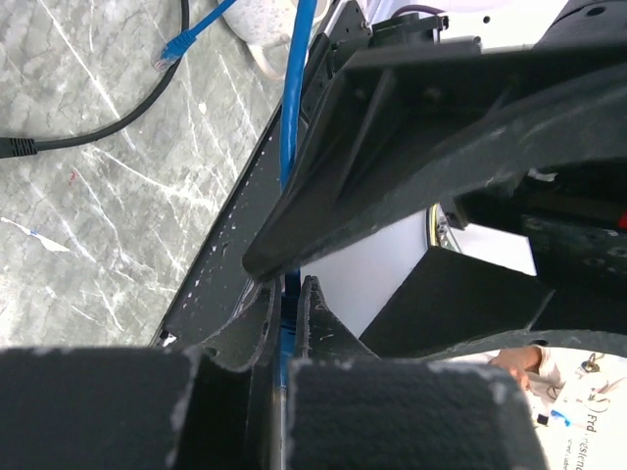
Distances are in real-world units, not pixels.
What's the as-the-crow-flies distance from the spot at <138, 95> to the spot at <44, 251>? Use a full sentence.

A straight line from the spot at <138, 95> to the spot at <44, 251> would be 14 centimetres long.

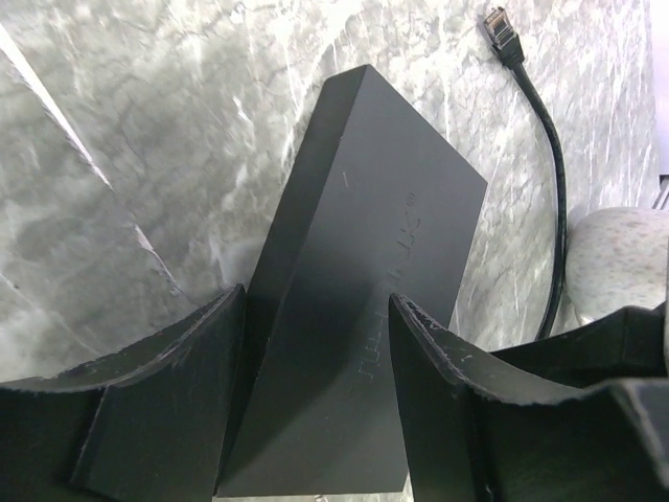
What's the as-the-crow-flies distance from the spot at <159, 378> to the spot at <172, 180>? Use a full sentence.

A straight line from the spot at <159, 378> to the spot at <172, 180> would be 8 centimetres long.

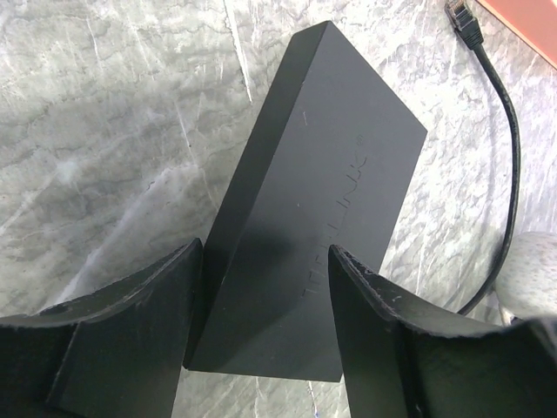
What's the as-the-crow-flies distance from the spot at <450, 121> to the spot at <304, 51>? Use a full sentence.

A straight line from the spot at <450, 121> to the spot at <304, 51> would be 17 centimetres long.

